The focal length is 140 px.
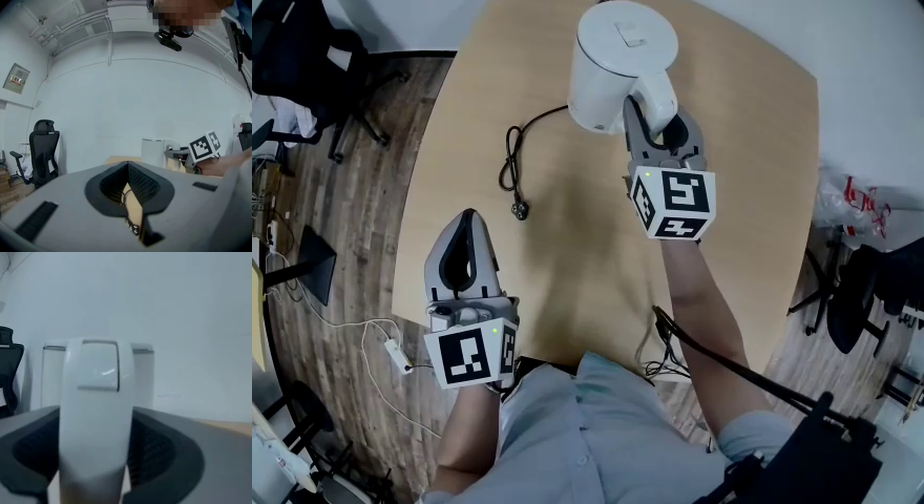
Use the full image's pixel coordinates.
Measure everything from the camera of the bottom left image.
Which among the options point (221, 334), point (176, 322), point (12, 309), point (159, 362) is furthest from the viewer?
point (12, 309)

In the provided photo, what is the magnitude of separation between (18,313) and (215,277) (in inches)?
64.34

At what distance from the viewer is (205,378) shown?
528 millimetres

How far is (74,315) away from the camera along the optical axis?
755 millimetres

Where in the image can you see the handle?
[96, 428]

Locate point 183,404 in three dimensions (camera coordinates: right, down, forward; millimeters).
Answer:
(224, 106, 581)

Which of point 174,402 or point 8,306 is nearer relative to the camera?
point 174,402

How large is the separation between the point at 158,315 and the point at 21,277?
5.219 feet

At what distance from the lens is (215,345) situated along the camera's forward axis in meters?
0.491

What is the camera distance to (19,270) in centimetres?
106.3

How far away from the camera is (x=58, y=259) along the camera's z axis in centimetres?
75.5

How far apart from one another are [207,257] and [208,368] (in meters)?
0.433

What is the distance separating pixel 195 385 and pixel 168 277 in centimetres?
44.7

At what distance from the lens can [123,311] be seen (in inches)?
24.34

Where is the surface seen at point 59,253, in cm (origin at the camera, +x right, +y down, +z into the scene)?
(-48.4, -94.1, 74.3)

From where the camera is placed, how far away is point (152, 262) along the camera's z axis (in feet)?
1.676

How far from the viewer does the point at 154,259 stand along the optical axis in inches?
19.79

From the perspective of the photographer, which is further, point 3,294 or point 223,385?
point 3,294
